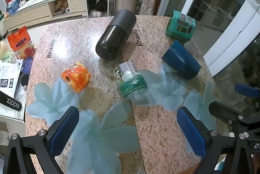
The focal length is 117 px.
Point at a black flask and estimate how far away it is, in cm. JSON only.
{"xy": [116, 37], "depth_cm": 31.1}
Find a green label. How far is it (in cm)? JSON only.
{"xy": [131, 83], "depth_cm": 25.2}
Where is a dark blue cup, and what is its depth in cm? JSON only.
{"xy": [181, 62], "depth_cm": 31.2}
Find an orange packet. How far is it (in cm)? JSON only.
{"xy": [76, 78], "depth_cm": 24.4}
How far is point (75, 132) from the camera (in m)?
0.24
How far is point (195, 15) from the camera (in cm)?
164.0
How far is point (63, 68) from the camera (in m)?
0.32
